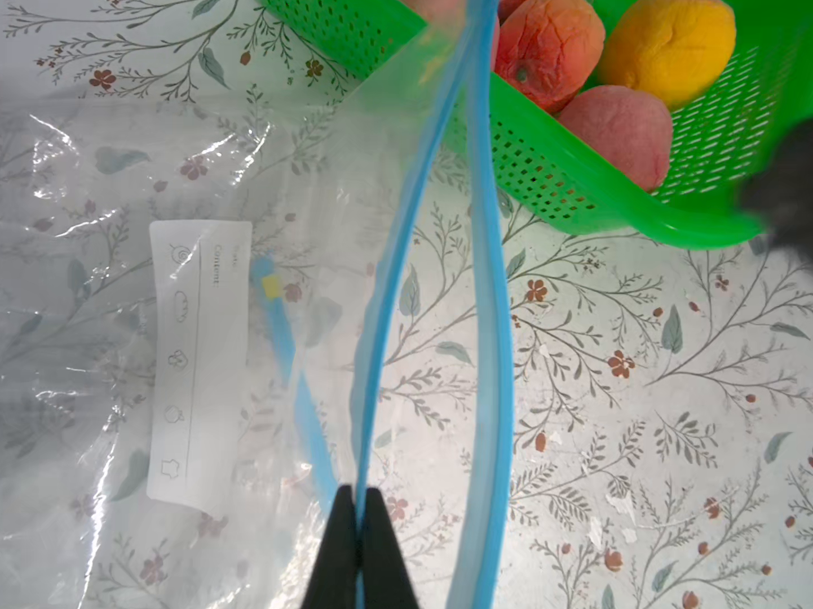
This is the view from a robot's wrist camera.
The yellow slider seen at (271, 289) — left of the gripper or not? yes
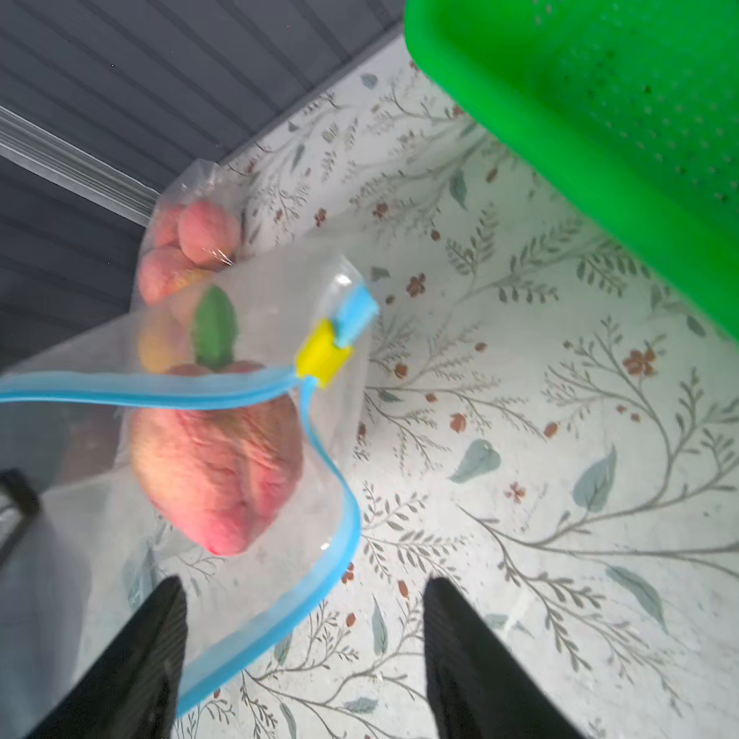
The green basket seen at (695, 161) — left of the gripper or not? no
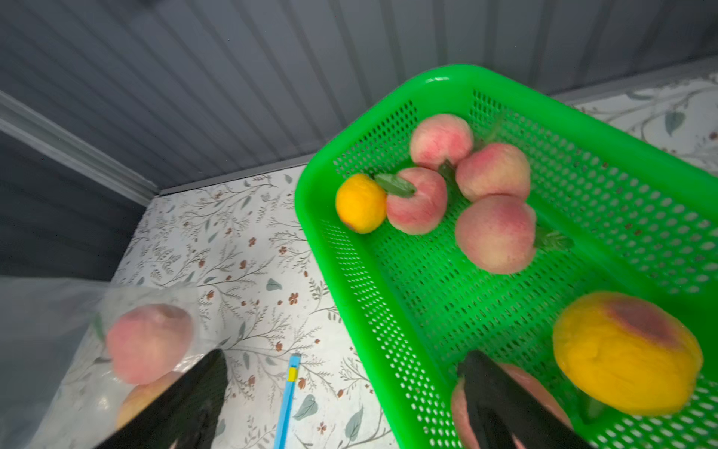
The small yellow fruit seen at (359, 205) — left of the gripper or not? no
